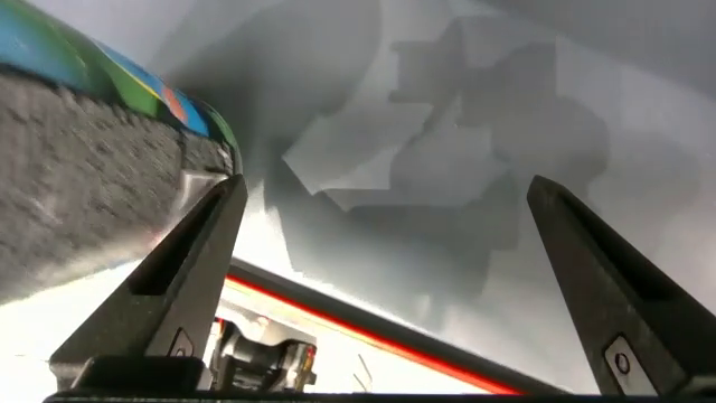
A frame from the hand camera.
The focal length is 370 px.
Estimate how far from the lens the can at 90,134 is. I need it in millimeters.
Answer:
76 millimeters
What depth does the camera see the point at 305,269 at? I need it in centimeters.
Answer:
15.1 centimeters
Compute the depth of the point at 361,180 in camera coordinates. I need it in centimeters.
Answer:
15.1 centimeters
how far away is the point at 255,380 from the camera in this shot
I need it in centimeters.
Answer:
85.2 centimeters
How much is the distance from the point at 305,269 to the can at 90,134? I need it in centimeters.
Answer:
9.3 centimeters
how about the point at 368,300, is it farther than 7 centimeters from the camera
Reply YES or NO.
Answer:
YES
